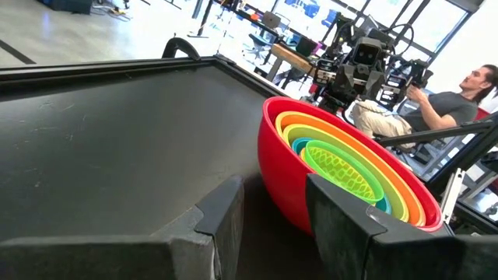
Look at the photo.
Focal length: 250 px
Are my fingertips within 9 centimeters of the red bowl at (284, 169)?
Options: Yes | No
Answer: No
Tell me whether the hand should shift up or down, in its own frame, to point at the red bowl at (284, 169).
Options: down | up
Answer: down
